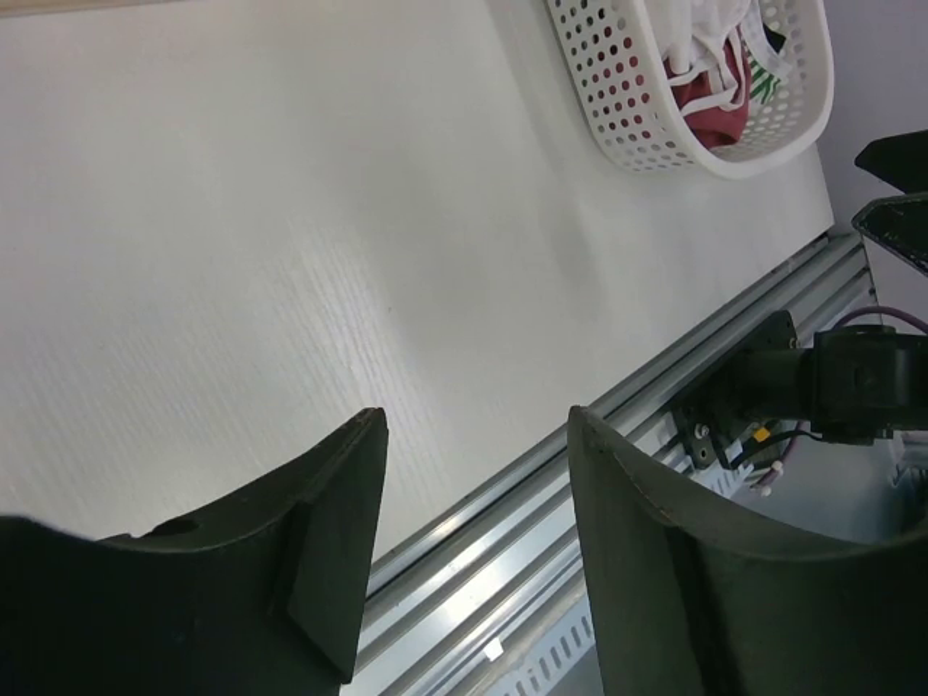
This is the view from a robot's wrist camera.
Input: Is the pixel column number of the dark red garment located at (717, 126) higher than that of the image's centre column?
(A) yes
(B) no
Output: A
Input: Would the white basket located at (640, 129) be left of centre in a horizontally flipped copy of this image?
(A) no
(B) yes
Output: B
